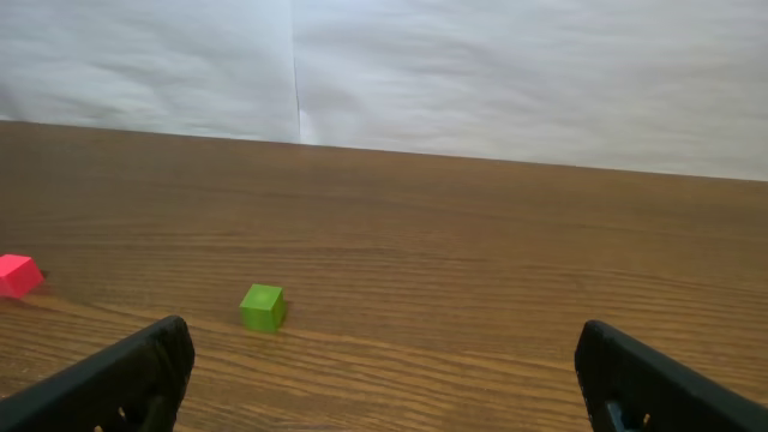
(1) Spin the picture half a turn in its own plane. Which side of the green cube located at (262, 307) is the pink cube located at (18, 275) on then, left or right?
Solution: right
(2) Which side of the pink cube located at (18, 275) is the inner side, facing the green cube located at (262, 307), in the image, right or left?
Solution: right
